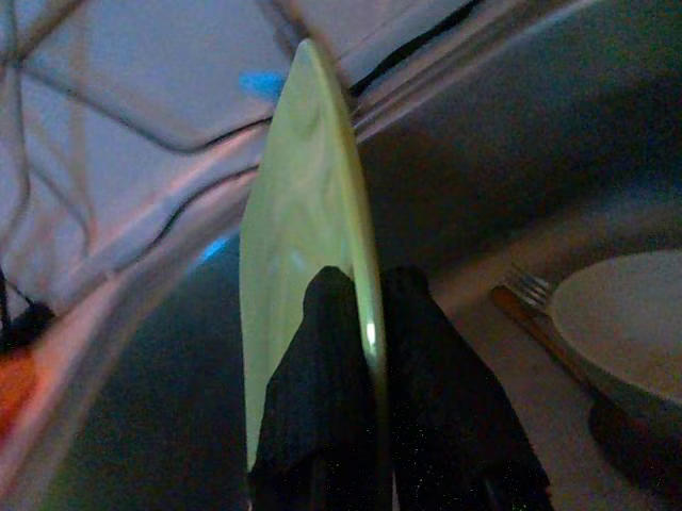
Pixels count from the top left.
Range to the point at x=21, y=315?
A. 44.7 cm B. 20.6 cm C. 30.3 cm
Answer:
A.
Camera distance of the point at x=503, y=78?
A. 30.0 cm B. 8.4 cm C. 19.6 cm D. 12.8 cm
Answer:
A.
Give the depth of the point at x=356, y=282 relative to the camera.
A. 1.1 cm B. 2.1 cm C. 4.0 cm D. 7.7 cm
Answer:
D.
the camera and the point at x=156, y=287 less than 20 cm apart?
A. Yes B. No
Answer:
B.
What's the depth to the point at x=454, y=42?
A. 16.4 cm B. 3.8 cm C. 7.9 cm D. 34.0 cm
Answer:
D.
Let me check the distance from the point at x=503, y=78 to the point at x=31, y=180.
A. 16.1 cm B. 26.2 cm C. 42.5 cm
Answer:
C.
